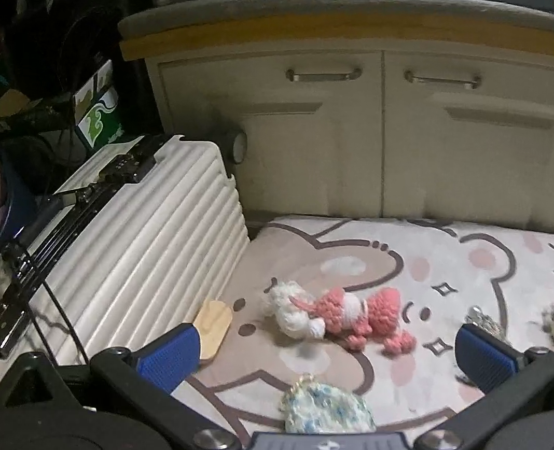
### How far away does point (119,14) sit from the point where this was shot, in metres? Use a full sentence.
From where the picture was taken, point (119,14) is about 0.536 meters away.

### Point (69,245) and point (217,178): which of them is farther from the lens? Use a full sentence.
From the camera's viewpoint, the farther of point (69,245) and point (217,178) is point (217,178).

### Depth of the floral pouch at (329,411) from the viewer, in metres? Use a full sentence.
The depth of the floral pouch at (329,411) is 0.362 meters.

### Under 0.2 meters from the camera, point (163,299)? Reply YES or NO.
NO.

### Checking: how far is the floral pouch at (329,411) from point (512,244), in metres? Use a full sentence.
The direct distance between the floral pouch at (329,411) and point (512,244) works out to 0.405 meters.

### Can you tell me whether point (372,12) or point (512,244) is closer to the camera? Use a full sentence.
Point (372,12) and point (512,244) differ in depth, and the closer of them is point (372,12).

